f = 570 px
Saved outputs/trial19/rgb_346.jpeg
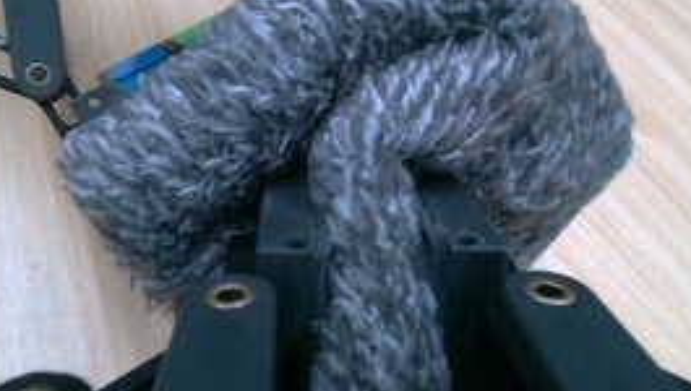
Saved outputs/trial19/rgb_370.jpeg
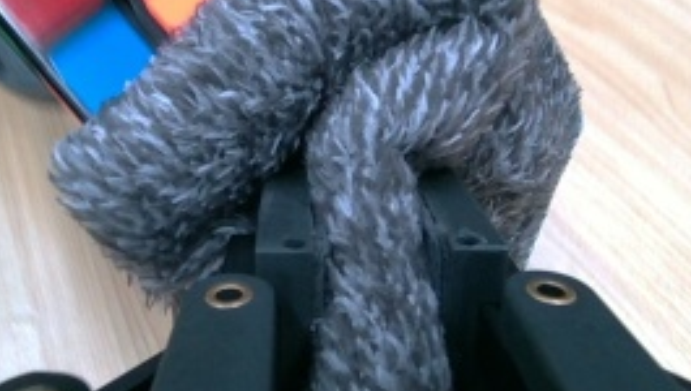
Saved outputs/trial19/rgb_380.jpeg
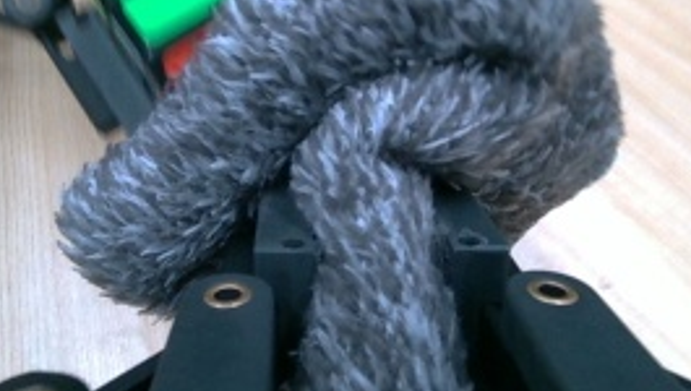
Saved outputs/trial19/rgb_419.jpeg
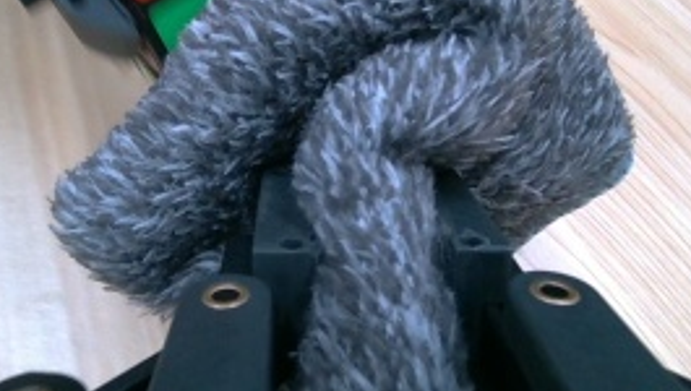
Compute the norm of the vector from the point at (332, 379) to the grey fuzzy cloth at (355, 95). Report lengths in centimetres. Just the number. 3.9
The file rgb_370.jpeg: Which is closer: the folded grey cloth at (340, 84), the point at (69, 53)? folded grey cloth at (340, 84)
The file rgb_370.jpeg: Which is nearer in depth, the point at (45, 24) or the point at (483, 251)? point at (483, 251)
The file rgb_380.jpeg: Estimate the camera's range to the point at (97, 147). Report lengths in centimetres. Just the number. 23.4
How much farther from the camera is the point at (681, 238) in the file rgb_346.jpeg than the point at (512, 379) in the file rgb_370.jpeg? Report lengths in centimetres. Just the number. 18.3
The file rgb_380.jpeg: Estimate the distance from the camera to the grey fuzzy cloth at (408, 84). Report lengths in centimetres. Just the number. 7.7
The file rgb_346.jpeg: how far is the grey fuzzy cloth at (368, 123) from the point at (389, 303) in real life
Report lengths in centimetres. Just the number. 2.7
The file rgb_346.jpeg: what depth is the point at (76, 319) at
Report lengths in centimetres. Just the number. 18.2
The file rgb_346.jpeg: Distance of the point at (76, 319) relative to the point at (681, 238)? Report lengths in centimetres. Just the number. 24.4
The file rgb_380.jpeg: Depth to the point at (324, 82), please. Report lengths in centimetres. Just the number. 7.7
